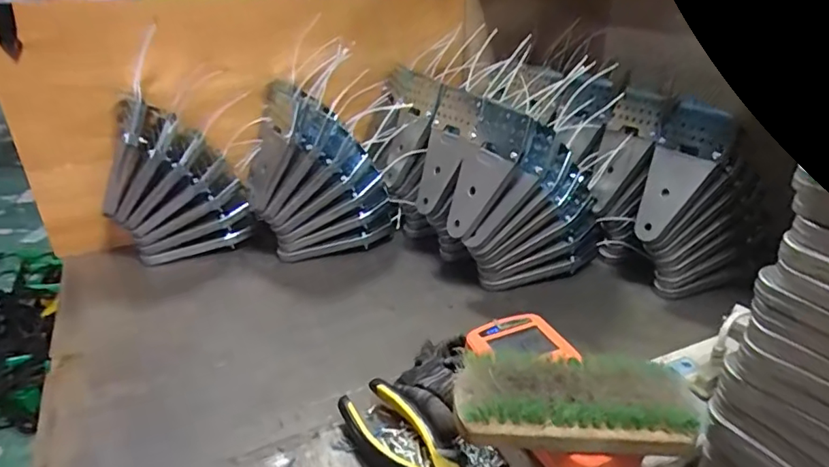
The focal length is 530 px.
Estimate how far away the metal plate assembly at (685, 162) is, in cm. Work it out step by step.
Edges: (729, 114), (635, 235)
Physical span ~ 15.2 cm
Span in the image = sqrt((729 - 635)**2 + (235 - 114)**2) = 153 px
Depth = focal length * physical span / span in the image = 530 * 15.2 / 153 = 52.7 cm
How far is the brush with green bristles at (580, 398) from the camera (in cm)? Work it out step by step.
Edges: (453, 400), (704, 409)
Physical span ~ 14.6 cm
Span in the image = sqrt((704 - 453)**2 + (409 - 400)**2) = 251 px
Depth = focal length * physical span / span in the image = 530 * 14.6 / 251 = 30.8 cm
